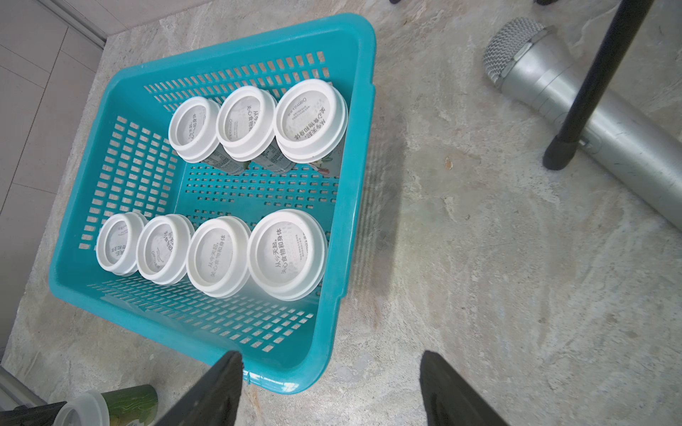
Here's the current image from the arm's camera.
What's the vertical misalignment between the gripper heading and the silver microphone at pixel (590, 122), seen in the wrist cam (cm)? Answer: up: 7.2 cm
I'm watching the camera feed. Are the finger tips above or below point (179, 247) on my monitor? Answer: below
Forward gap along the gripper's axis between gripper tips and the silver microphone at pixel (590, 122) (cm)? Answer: around 13.2 cm
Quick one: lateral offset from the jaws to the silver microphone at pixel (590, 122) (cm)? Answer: right: 19.4 cm
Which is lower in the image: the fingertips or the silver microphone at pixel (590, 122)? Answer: the fingertips
